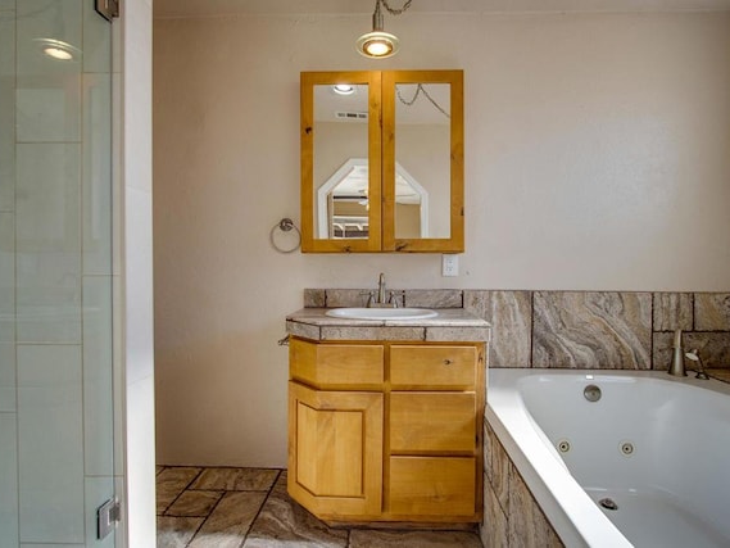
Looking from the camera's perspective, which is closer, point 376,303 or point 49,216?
point 49,216

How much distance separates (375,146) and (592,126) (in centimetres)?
110

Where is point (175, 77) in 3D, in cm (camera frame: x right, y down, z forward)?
(-100, -104, 220)

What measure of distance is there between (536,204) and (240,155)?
1555mm

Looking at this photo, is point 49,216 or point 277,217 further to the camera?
point 277,217

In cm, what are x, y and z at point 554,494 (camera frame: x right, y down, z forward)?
(43, 50, 93)

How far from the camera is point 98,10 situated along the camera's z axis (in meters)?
1.07

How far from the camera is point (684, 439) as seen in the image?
1.65m

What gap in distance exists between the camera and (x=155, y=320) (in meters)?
2.21

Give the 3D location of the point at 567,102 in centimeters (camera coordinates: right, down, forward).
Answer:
(103, -87, 208)

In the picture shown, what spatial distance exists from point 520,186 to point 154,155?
75.6 inches

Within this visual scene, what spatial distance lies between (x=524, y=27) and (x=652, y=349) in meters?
1.74

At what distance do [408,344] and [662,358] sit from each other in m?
1.38

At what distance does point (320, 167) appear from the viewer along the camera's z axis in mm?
2080

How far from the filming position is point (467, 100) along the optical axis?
2098 millimetres

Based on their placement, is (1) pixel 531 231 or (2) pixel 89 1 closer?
(2) pixel 89 1

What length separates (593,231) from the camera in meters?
2.08

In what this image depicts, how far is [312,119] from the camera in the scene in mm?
2065

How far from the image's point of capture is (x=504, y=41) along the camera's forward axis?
2.09 meters

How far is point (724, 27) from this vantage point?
6.62 ft

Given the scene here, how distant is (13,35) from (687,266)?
9.11ft
